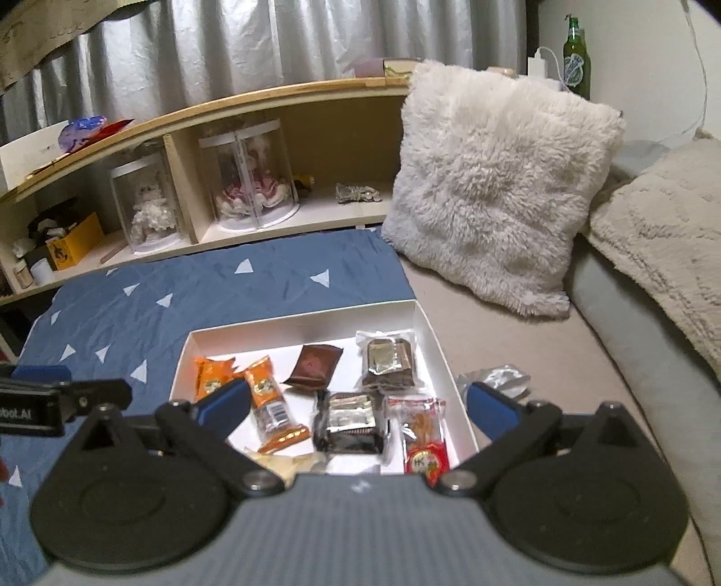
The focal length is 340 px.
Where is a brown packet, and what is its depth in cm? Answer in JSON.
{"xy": [316, 365], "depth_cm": 40.9}
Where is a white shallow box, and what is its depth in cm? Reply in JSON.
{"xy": [302, 321], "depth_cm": 43.5}
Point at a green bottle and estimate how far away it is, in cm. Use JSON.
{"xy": [577, 59], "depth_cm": 55.8}
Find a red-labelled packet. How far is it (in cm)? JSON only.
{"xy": [424, 446], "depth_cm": 30.1}
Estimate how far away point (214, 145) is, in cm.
56.1
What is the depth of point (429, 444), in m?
0.302
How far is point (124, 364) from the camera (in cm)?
42.3
